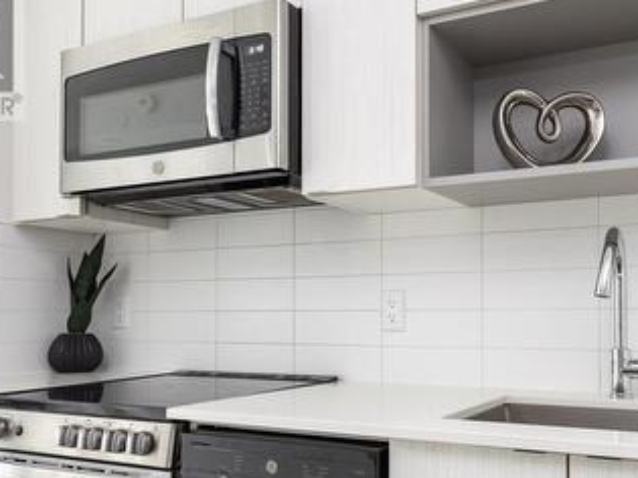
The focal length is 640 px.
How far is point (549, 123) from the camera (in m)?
1.572
